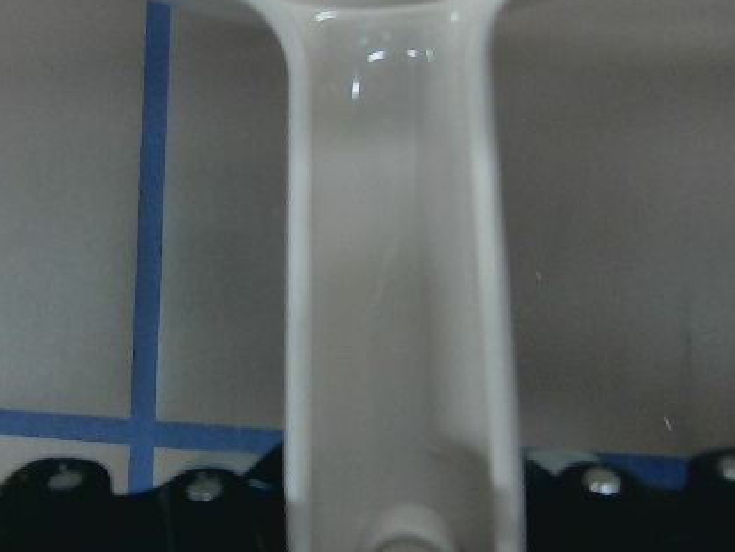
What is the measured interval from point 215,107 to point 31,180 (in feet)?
0.249

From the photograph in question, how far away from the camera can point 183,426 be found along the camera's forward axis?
295mm

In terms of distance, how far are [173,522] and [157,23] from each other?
0.762 ft

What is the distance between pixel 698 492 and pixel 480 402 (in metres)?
0.034

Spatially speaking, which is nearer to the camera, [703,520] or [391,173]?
[703,520]

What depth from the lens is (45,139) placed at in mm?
300

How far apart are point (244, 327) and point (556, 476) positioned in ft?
0.611

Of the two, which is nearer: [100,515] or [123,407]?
[100,515]

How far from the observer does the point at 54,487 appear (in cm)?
10.5

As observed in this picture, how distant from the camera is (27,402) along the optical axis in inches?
11.94

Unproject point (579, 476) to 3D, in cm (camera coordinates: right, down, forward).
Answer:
(2.9, 2.7, 11.6)

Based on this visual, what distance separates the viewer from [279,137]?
0.949ft

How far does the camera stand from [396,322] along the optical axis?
140 millimetres

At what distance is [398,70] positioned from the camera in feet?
0.471

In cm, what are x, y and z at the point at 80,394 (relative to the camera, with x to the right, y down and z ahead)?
(-10.4, 4.3, 30.1)

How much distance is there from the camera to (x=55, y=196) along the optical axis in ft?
0.985

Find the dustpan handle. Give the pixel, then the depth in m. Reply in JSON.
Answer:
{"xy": [389, 378], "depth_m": 0.138}

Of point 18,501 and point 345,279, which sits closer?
point 18,501
